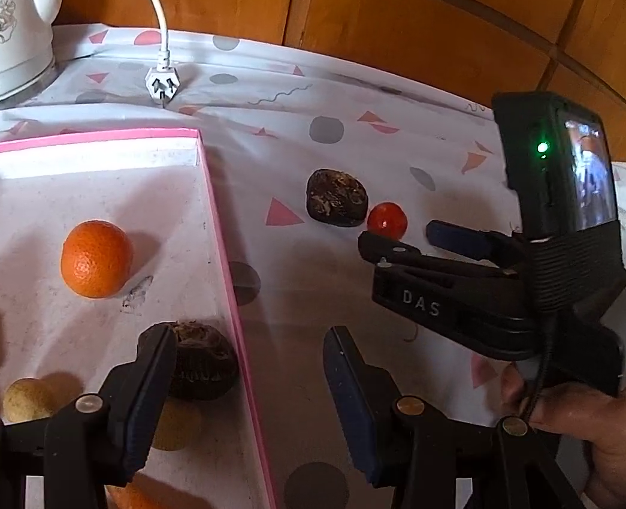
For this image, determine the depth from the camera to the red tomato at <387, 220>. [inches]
9.8 in
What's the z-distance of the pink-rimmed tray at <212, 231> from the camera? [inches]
7.3 in
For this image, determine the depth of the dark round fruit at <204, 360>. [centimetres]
13.2 cm
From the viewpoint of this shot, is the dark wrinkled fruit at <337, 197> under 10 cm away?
nope
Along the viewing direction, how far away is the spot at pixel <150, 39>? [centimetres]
32.8 cm
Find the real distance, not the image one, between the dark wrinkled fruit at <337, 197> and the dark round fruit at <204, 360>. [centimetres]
14.8 cm
